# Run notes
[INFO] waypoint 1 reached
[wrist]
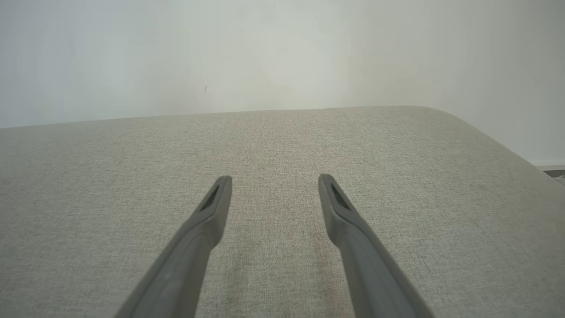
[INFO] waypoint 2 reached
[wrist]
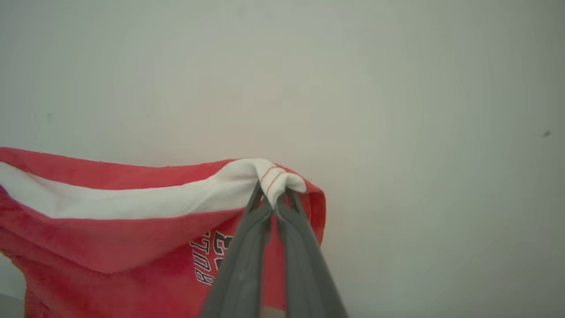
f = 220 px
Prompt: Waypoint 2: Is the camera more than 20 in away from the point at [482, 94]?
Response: No

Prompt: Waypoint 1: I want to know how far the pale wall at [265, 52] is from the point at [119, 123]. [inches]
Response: ~12.0 in

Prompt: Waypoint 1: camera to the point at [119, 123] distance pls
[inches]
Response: ~13.7 in

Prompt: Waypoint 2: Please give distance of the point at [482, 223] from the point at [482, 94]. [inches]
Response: ~5.5 in

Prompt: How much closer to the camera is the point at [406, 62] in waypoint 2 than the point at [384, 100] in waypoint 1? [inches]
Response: 12.8 in

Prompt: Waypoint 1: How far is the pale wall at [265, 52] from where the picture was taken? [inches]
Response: ~18.0 in

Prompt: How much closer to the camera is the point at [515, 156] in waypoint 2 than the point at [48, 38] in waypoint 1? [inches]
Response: 8.8 in

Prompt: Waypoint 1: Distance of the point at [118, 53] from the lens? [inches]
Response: ~17.8 in

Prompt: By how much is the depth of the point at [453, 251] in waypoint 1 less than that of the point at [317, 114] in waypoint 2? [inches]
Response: 2.6 in

